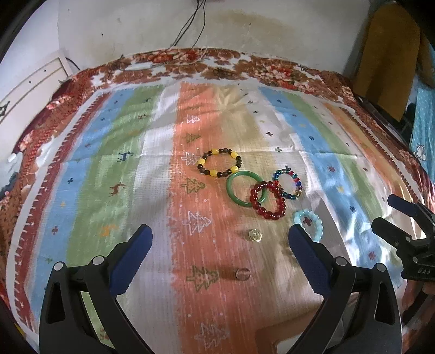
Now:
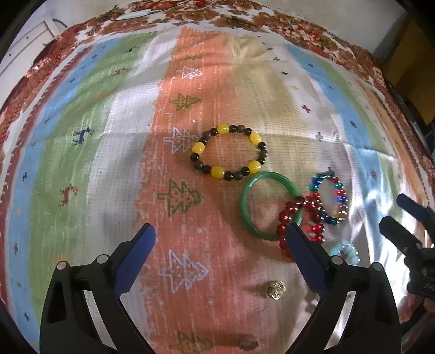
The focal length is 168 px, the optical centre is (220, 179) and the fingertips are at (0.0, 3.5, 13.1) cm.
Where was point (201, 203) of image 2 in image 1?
[205, 187]
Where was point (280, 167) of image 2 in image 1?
[250, 168]
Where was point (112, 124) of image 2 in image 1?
[146, 150]
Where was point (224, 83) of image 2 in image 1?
[214, 124]
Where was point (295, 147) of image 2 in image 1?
[260, 157]
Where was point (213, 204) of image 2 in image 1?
[212, 188]
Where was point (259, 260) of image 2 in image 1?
[242, 216]
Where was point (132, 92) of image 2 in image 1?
[157, 131]
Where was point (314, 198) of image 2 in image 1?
[275, 183]
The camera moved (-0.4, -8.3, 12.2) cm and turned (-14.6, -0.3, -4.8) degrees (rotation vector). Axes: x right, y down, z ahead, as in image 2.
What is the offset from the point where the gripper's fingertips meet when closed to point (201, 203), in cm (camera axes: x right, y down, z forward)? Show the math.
Same point in image 1: (205, 187)
Lens distortion: small
With the camera's turn undone = (205, 187) rotated by (14.6, 0.3, 4.8) degrees = (207, 142)
Parallax in y = 142 - 203 = -61 px
Pixels from centre = 142 - 179 = -37 px
Depth = (focal length * move down - pixels from centre * move ahead) / parallax = (168 * (-8.3) - (-37) * 12.2) / (-61) = (-1394.4 - (-451.4)) / (-61) = -943 / (-61) = 15.5 cm
Right of the camera = (x - centre x) * depth / focal length = (201 - 220) * 15.5 / 168 = -1.8 cm
Down from the camera = (y - centre y) * depth / focal length = (203 - 179) * 15.5 / 168 = 2.2 cm
From the fingertips = (right, down, depth) - fingertips = (-1.8, 2.2, 15.5) - (0.0, 3.5, 13.1) = (-1.8, -1.3, 2.4) cm
Between the fingers? no
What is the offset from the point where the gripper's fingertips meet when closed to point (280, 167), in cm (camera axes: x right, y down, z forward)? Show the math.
Same point in image 1: (250, 168)
Lens distortion: small
With the camera's turn undone = (250, 168) rotated by (14.6, 0.3, 4.8) degrees = (255, 126)
Parallax in y = 126 - 167 = -41 px
Pixels from centre = 126 - 179 = -53 px
Depth = (focal length * move down - pixels from centre * move ahead) / parallax = (168 * (-8.3) - (-53) * 12.2) / (-41) = (-1394.4 - (-646.6)) / (-41) = -747.8 / (-41) = 18.2 cm
Right of the camera: about 6.7 cm
Down from the camera: about -1.5 cm
From the fingertips = (right, down, depth) - fingertips = (6.7, -1.5, 18.2) - (0.0, 3.5, 13.1) = (6.7, -5.0, 5.1) cm
Between the fingers? no
